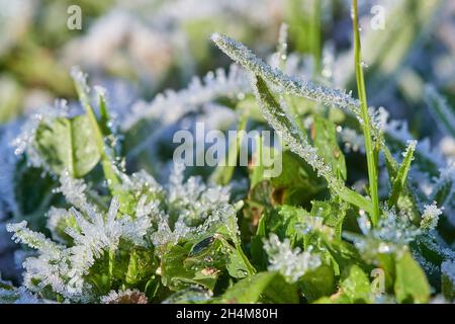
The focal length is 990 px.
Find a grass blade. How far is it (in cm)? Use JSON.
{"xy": [401, 174], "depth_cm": 24.2}
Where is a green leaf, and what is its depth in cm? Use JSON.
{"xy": [302, 144], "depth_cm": 24.3}
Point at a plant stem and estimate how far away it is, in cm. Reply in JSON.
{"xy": [98, 139], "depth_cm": 28.1}
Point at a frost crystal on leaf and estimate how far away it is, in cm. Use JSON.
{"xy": [289, 258], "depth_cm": 21.9}
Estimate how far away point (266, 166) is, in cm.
27.4
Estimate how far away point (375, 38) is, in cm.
36.7
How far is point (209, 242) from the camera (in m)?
0.246
